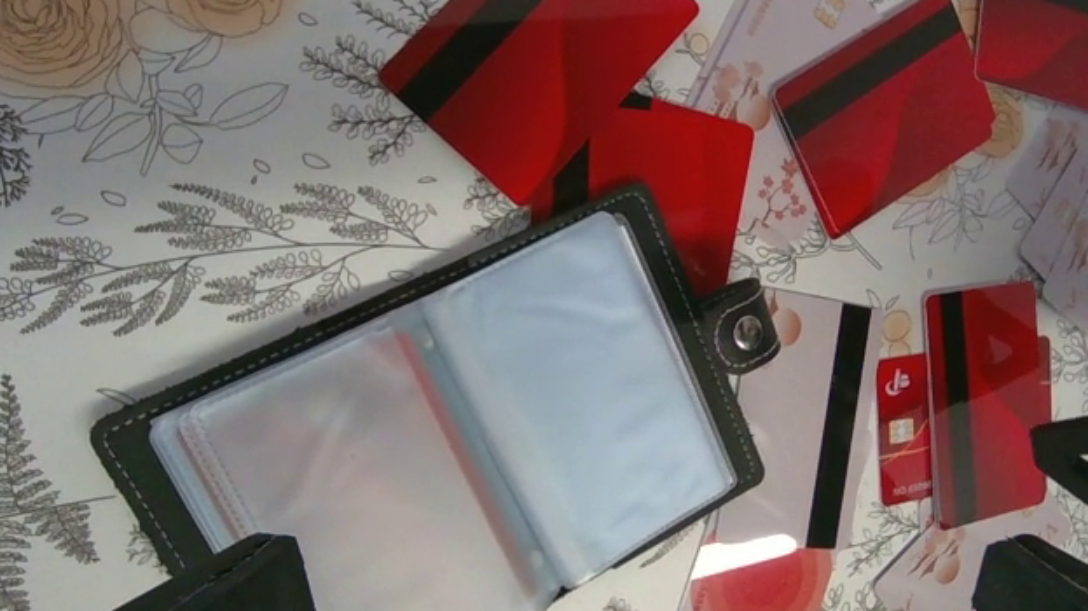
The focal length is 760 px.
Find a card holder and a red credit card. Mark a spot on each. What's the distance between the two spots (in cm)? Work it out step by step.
Card holder: pixel (477, 435), depth ≈ 20.5 cm
Red credit card: pixel (538, 44), depth ≈ 21.8 cm
Offset across the image ≈ 11.1 cm
Depth offset = 21.8 - 20.5 = 1.3 cm
Straight-line distance = sqrt(offset across the image^2 + depth offset^2) = sqrt(11.1^2 + 1.3^2) = 11.2 cm
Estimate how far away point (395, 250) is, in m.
0.208
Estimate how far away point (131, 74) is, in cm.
18.4
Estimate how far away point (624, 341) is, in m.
0.222
